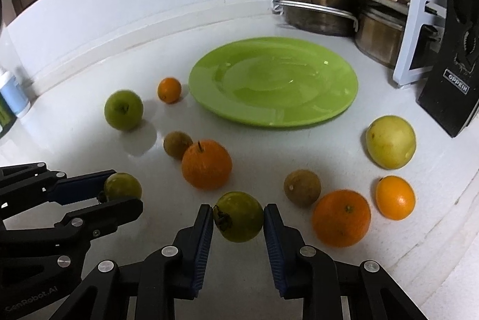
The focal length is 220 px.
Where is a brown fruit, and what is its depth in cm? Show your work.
Pixel: (302, 185)
Edge pixels: (290, 200), (315, 174)
Apparent size = √((315 - 290)² + (200 - 174)²) = 36 px
Physical size ≈ 2.7 cm
Distance = focal length × physical size / apparent size = 220 × 2.7 / 36 = 16.5 cm
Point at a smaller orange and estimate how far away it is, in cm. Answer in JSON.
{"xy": [394, 193], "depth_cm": 13.2}
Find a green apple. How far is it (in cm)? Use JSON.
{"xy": [124, 105], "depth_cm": 22.0}
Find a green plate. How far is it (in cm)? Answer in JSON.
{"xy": [271, 81], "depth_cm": 27.1}
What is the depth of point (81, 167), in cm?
21.7
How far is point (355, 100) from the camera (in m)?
0.243
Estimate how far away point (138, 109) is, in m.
0.232
